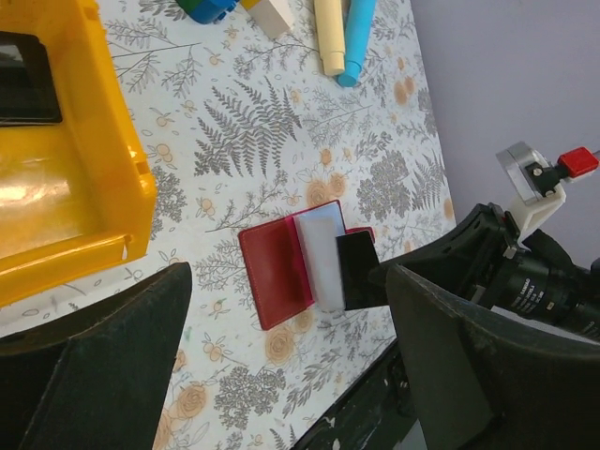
### Would the NumPy slice img[:, img.shape[1] // 2:] include the part of the yellow bin located at (78, 189)?
No.

### Would swinging the camera right bring the yellow bin located at (78, 189) closer to the middle of the image?
No.

### In the camera's view, which direction should the gripper travel to get farther from the blue cylinder located at (357, 56), right or left?
Left.

